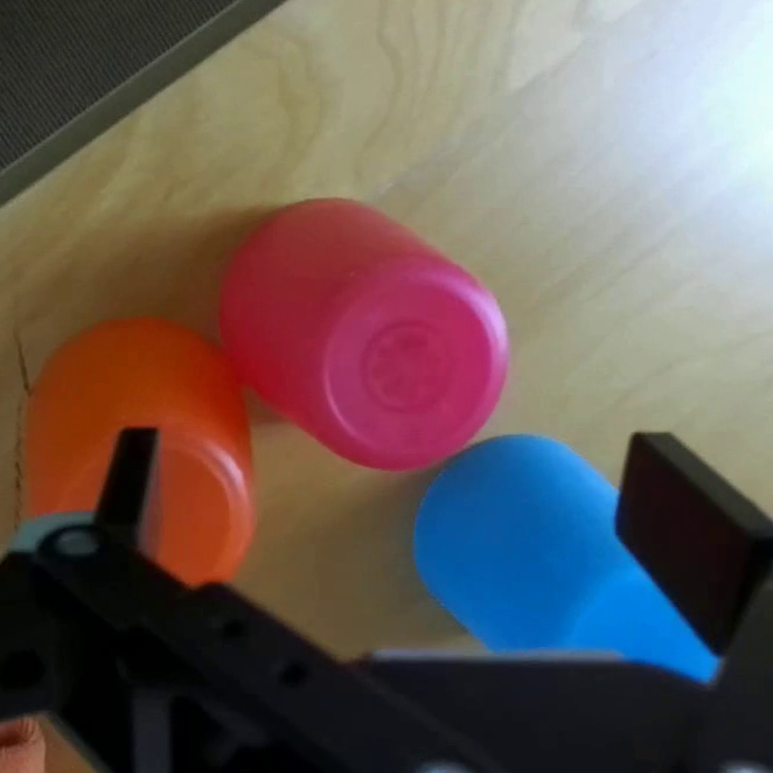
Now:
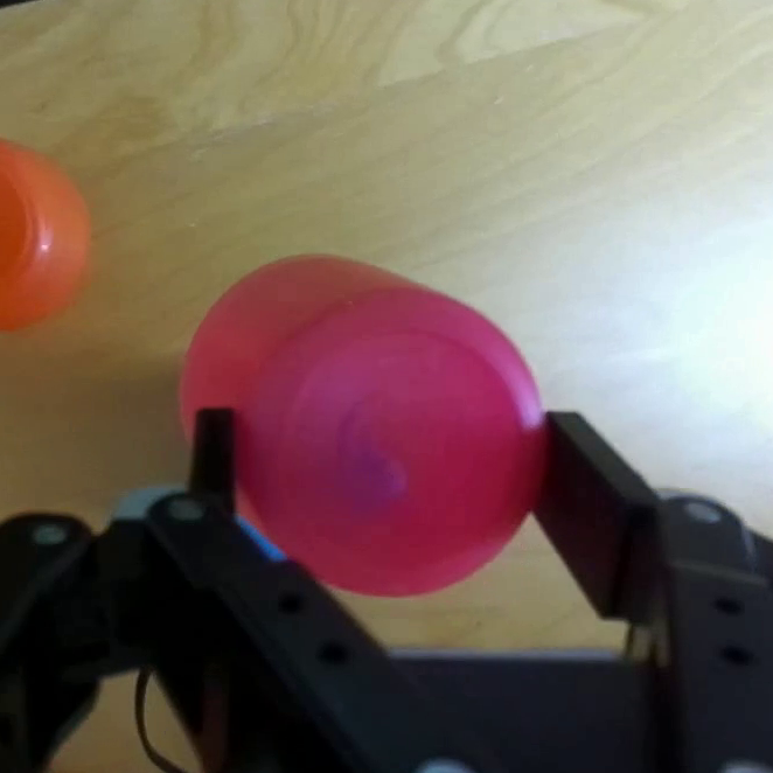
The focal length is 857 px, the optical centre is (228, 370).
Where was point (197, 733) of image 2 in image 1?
on the gripper
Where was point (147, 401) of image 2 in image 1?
[354, 531]
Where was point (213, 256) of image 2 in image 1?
hidden
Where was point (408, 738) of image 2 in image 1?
on the gripper
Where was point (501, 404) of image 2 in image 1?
moved
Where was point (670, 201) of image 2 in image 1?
out of view
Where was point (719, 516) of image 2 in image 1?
on the gripper
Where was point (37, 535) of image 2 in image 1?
on the gripper
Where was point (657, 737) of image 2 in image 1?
on the gripper
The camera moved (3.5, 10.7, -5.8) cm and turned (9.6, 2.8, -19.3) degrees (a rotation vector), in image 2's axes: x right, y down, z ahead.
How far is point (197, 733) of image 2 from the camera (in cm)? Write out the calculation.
Match in image 1: it moves with the camera, so can't triangulate
Estimated depth ≈ 11.0 cm
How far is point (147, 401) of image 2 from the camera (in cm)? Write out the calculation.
Match in image 1: (354, 531)
Lens distortion: small
Without the rotation = (354, 531) rotated by (-9.6, -2.8, 19.3) degrees = (230, 710)
Disparity in y = 710 - 401 = 309 px
Pixels from centre = 710 - 370 = 340 px
Depth = (focal length × move down - pixels from centre × move ahead) / disparity = (857 × 10.7 - 340 × (-5.8)) / 309 = (9169.9 - (-1972)) / 309 = 11141.9 / 309 = 36.1 cm
